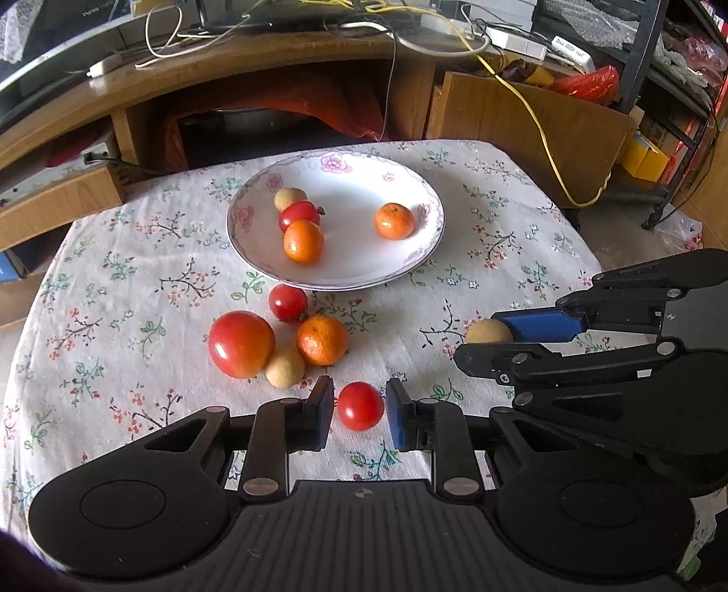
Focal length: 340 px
Query: The large tomato at (240, 343) and the flowered tablecloth at (478, 254): distance? Round it.
Result: 8in
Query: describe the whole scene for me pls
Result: A black gripper is reaching over a table with a floral cloth, its jaws on either side of a small red round fruit. More red, orange and tan round fruits sit on the cloth and in a white plate with pink flowers, and another gripper on the right holds a tan one. Behind the table is a wooden desk with cables on it, including a yellow one.
Query: From the wooden desk at (255, 63), how far is the tan fruit at (285, 366)? Round it.
Result: 12in
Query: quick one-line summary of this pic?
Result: Two black grippers are working over a cloth-covered table with small round fruits and a plate.
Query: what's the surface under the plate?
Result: a table with a white floral cloth
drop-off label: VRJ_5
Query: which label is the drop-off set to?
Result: VRJ_5
Query: With the gripper opened to 0.4in, will the tan fruit at (285, 366) fit between the fingers? True or false?
Result: False
